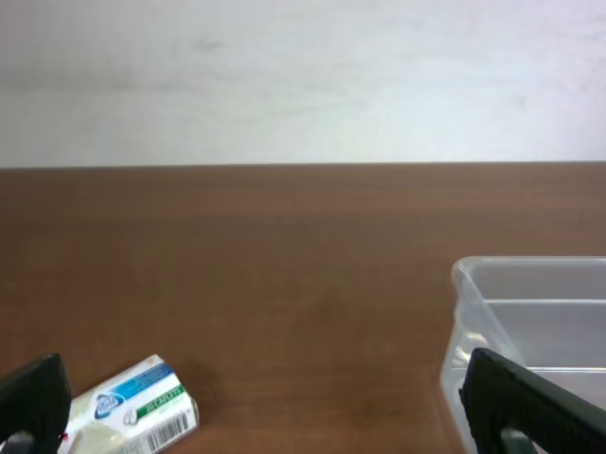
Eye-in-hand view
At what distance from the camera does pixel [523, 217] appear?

52.5 cm

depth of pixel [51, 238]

43.0 cm

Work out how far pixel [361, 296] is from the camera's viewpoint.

37.9 cm

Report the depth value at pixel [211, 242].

44.3 cm

